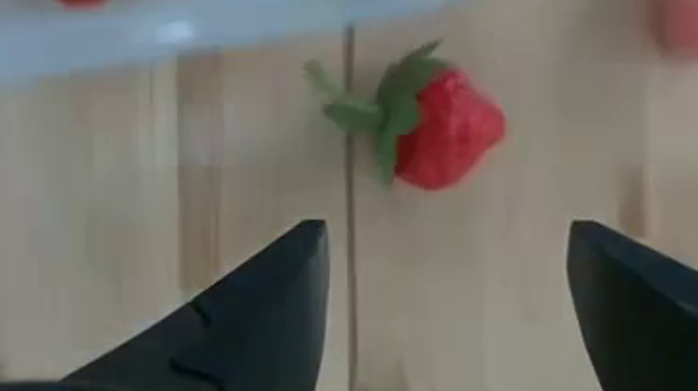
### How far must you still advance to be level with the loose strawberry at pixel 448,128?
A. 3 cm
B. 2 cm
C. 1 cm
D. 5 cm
D

